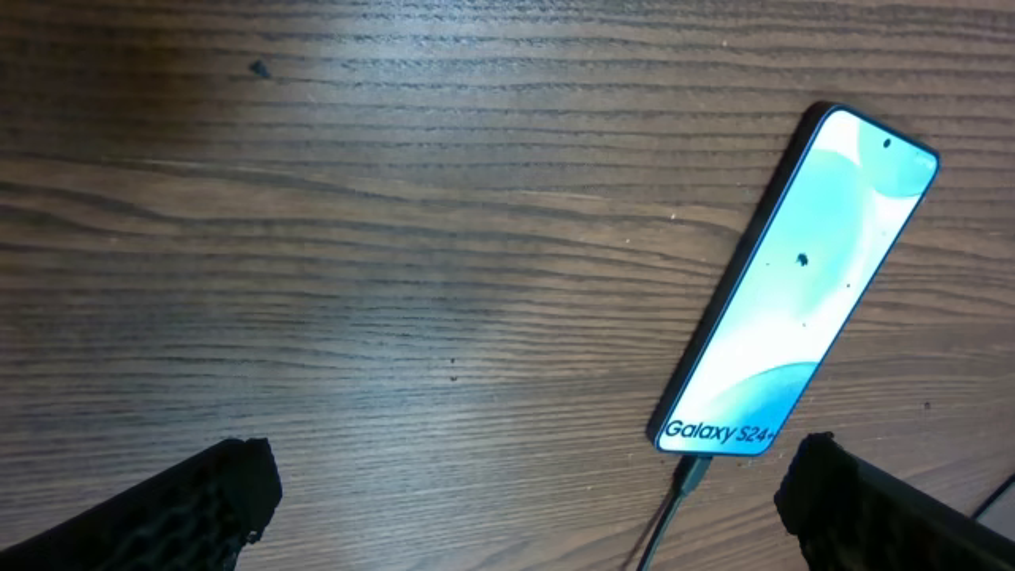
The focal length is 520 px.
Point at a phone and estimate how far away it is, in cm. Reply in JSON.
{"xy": [854, 173], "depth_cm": 19.7}
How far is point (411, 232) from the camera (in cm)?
15.8
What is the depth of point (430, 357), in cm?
17.9
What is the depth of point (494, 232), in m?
0.167
